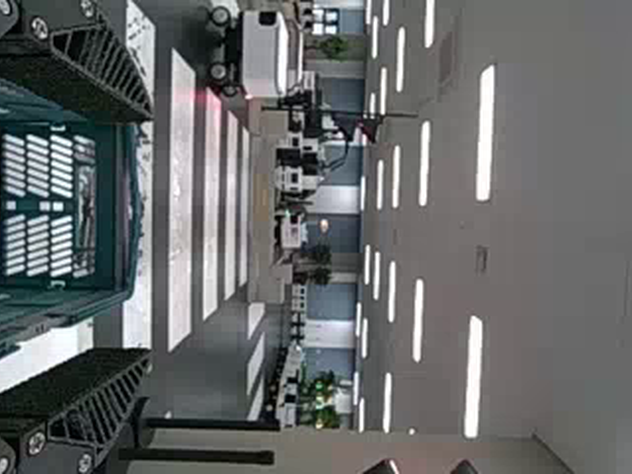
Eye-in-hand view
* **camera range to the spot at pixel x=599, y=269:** 242 cm
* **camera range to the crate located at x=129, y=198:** 47 cm
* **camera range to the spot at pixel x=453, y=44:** 527 cm
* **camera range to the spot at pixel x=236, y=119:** 537 cm
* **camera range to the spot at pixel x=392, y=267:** 902 cm
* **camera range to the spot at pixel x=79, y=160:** 46 cm
